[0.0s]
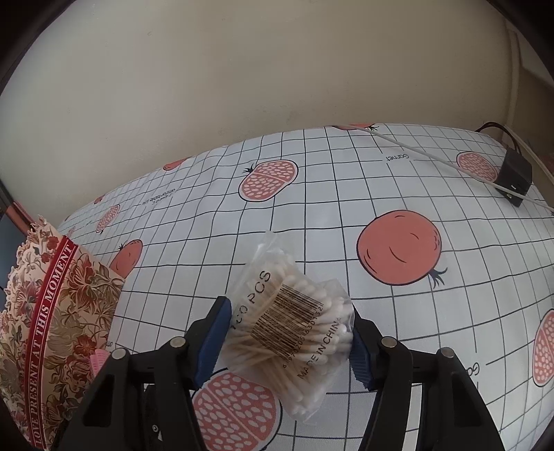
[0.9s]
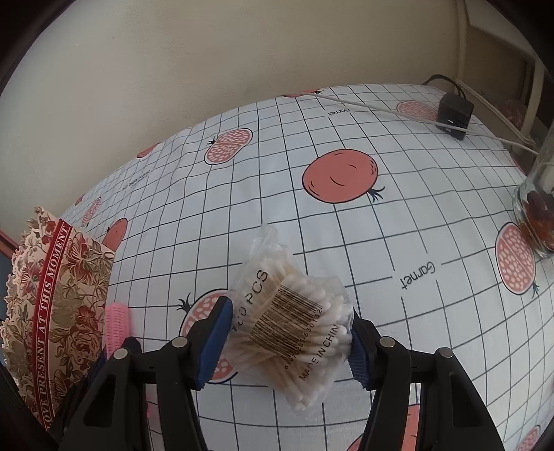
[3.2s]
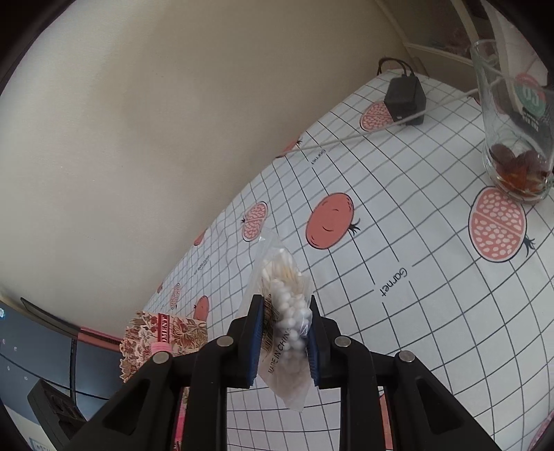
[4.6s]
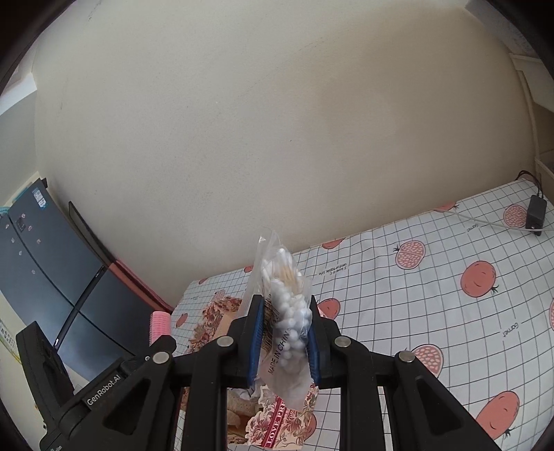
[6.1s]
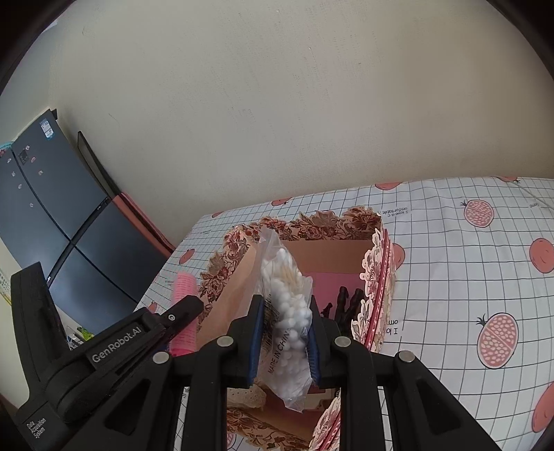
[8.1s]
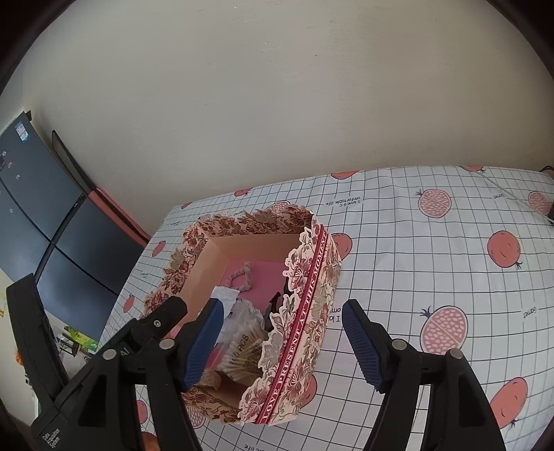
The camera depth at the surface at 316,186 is 44.6 centimeters.
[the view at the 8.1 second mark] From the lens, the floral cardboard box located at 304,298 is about 20.2 centimeters away.
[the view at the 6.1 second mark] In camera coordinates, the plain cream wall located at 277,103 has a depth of 42.6 centimeters.
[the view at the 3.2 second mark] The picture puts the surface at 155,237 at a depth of 55.0 centimeters.
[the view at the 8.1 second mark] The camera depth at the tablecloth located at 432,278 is 22.5 centimeters.
